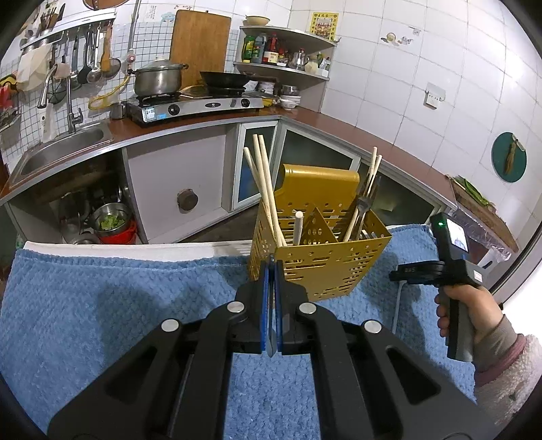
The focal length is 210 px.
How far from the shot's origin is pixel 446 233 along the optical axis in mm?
211

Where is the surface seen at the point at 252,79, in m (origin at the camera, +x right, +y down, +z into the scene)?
(-0.099, -0.756, 0.983)

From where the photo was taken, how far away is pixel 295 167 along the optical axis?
22.6 cm

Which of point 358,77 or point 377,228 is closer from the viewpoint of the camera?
point 377,228

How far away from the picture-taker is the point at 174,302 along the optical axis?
236 mm

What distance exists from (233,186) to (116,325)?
1.098 m

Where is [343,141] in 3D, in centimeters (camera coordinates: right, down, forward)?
(36.8, -37.7, 97.3)

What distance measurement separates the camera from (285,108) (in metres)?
1.395

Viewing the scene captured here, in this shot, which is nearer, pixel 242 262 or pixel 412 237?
pixel 242 262

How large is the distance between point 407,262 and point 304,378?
1.077ft

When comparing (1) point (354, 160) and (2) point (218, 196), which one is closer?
(1) point (354, 160)

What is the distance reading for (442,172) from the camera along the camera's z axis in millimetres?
1071

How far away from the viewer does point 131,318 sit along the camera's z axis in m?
0.199

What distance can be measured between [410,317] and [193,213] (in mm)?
1166

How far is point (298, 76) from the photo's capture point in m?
1.453

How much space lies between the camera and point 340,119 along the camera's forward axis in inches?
57.60

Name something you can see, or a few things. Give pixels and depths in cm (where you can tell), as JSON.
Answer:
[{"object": "white table", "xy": [135, 248], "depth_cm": 29.1}, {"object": "blue towel", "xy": [118, 298], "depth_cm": 21.2}, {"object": "stove", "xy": [196, 105], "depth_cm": 81.4}, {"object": "yellow perforated utensil holder", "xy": [318, 257], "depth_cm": 20.2}, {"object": "thin metal utensil handle", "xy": [271, 338]}, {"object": "sink", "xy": [64, 145]}]

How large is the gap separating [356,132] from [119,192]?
1.501 m
